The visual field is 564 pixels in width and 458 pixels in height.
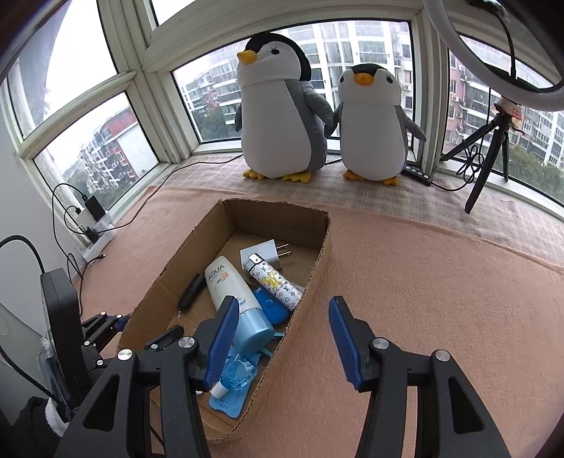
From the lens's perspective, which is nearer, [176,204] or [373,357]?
[373,357]

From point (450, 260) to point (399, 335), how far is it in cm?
13.3

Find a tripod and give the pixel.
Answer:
(490, 151)

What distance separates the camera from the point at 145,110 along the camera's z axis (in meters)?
0.481

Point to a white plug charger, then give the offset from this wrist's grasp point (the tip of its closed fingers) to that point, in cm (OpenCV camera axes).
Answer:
(262, 252), offset (-2.6, -2.7, 13.8)

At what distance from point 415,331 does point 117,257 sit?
55.6 cm

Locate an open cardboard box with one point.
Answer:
(310, 292)

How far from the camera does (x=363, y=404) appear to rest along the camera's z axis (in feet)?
0.515

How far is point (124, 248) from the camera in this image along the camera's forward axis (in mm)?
400

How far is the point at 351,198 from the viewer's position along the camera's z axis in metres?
0.347

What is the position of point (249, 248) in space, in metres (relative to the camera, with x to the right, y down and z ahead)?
(-0.043, 0.006, 0.278)

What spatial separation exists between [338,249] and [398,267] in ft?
0.279

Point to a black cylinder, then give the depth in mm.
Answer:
[190,290], 267 mm

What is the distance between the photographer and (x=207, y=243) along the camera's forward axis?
29.6 cm

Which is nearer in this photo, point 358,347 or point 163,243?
point 358,347

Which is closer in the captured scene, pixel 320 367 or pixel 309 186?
pixel 320 367

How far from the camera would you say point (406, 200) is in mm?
321

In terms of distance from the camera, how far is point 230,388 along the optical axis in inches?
6.92

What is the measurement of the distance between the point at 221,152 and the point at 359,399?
0.659m

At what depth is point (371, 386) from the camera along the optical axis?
0.061 m

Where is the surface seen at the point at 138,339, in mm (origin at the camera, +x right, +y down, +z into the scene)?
(-178, 117, 205)

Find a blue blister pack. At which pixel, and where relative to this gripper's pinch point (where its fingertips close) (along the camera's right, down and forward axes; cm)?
(236, 384), offset (-4.7, 10.1, 5.0)

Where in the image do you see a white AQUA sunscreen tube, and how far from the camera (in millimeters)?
(225,282), 240 millimeters
